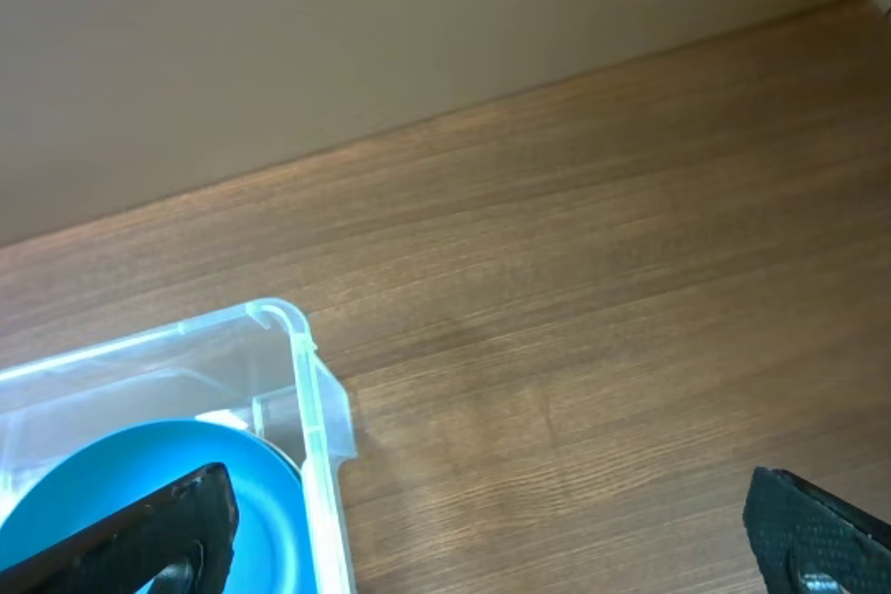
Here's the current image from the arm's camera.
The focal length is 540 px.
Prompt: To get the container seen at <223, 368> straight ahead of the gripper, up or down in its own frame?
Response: Down.

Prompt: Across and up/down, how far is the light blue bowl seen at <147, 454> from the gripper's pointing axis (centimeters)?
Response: 25 cm left, then 18 cm down.

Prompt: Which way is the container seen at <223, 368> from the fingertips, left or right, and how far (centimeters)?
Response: 20 cm left.

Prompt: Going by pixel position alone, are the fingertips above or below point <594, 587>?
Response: Above.

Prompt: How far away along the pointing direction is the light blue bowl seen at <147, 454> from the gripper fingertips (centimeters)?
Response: Approximately 21 cm.

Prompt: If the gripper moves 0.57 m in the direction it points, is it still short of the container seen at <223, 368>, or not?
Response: No.

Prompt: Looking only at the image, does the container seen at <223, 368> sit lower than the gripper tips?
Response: No.

